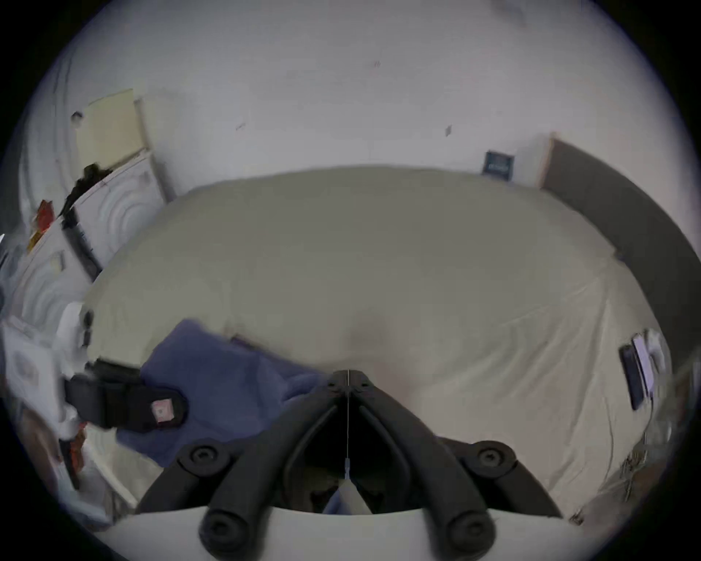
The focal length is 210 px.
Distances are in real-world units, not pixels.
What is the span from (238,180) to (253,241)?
73.5cm

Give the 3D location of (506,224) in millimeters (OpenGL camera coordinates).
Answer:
(427, 156, -450)

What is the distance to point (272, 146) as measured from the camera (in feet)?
2.632

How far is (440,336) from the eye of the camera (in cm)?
24.1

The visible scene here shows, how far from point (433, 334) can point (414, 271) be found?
0.117m

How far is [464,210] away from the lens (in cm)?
49.7

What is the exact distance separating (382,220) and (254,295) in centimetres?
31.3

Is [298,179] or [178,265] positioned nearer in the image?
[178,265]

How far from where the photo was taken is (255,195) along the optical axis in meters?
0.647

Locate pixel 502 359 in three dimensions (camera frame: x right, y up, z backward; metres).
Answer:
(0.194, -0.101, -0.208)

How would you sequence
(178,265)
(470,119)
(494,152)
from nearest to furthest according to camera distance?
(178,265) → (470,119) → (494,152)

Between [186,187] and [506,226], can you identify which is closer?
[506,226]

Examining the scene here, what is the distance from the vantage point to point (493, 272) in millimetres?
319

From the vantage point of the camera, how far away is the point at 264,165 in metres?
0.868

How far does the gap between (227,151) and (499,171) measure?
1.398m

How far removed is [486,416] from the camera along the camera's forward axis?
0.163 metres

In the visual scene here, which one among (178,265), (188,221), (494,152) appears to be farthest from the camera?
(494,152)

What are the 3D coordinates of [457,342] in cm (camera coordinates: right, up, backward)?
(13.5, -7.7, -23.4)

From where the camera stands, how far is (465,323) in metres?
0.251

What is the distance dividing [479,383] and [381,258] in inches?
9.68

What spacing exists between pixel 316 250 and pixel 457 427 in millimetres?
343

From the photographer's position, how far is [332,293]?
29.8 centimetres

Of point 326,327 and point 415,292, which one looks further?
point 415,292
